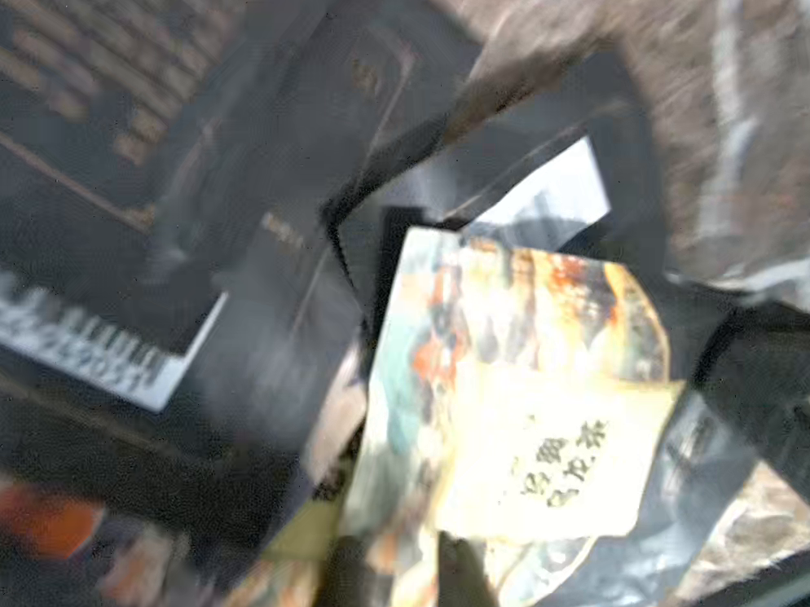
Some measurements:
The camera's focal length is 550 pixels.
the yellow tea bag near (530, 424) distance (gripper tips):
0.030 metres
